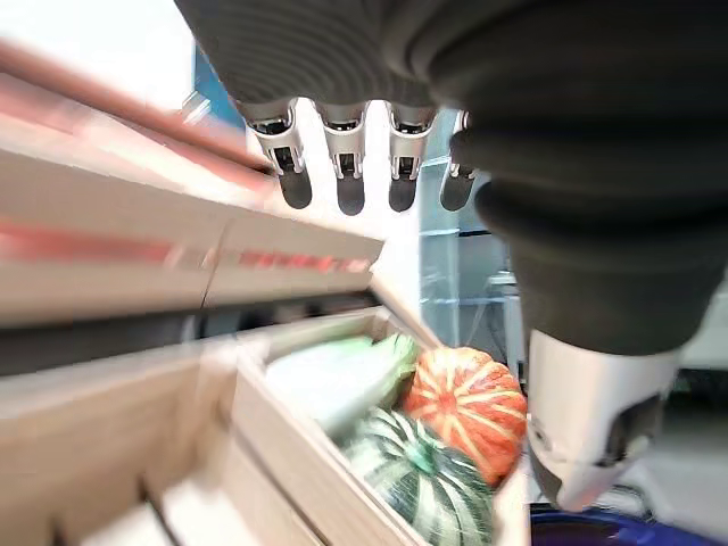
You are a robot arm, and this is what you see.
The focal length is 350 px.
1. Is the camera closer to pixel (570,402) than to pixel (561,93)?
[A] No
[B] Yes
A
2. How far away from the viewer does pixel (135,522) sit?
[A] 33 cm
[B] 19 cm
A
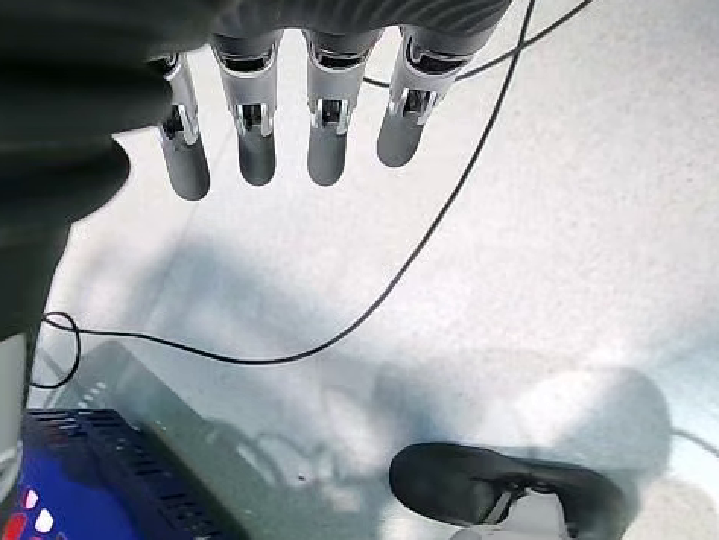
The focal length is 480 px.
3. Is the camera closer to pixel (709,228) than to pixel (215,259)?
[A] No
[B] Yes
B
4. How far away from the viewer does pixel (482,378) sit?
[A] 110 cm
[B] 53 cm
B
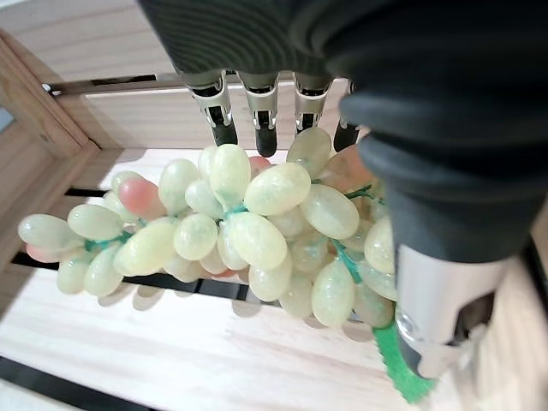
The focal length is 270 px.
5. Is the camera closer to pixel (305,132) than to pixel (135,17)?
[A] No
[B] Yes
B
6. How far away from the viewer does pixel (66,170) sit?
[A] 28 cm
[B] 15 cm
A
